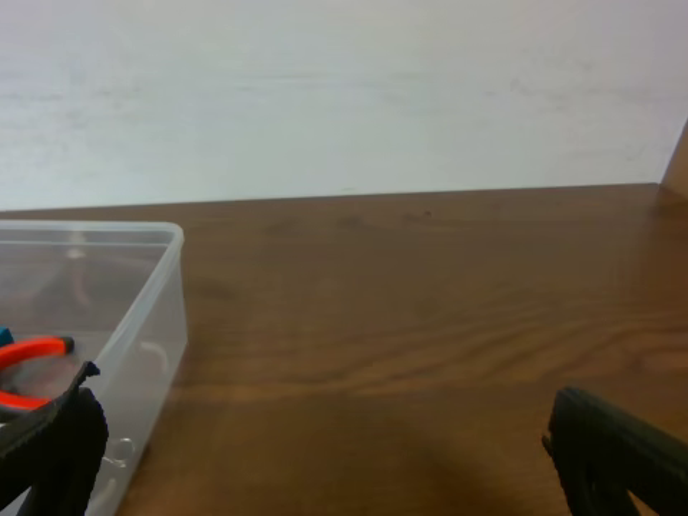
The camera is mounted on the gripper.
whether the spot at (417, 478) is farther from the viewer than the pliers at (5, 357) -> No.
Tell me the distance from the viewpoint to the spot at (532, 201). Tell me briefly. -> The range from the camera to the spot at (532, 201) is 0.619 m.
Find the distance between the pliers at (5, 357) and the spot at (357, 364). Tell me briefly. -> The pliers at (5, 357) and the spot at (357, 364) are 0.257 m apart.
